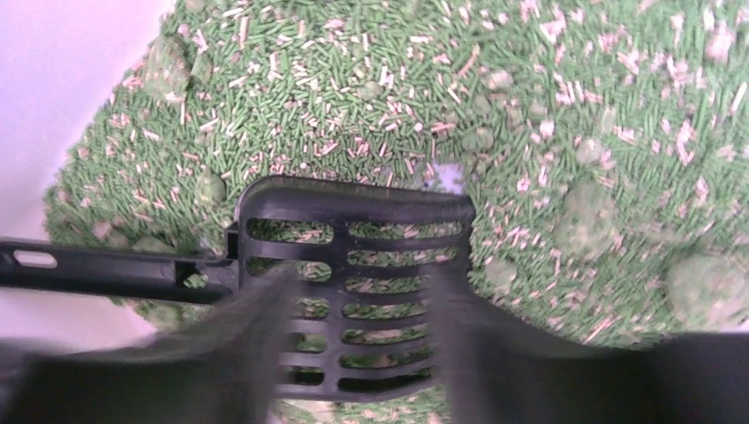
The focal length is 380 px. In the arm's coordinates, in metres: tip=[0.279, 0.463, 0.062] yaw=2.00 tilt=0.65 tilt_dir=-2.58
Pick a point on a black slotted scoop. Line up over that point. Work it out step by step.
Black slotted scoop: pixel (344, 367)
Spot straight below the gripper: (364, 267)
Offset right in the image ≈ -0.008 m
Offset up in the image ≈ -0.045 m
Image right, in the arm's axes = (cos(yaw), sin(yaw)) = (cos(2.00), sin(2.00)) = (-0.416, 0.909)
Image up, in the arm's axes = (-sin(yaw), cos(yaw)) = (-0.909, -0.416)
Move = offset right × image right + offset up × image up = -0.008 × (-0.416, 0.909) + (-0.045) × (-0.909, -0.416) = (0.044, 0.011) m
Goal = tip + move = (0.279, 0.463) + (0.044, 0.011) = (0.323, 0.474) m
Distance to move = √(0.044² + 0.011²) = 0.045 m
Lined up to begin with (within 0.02 m)? 0.045 ≥ 0.02, so no
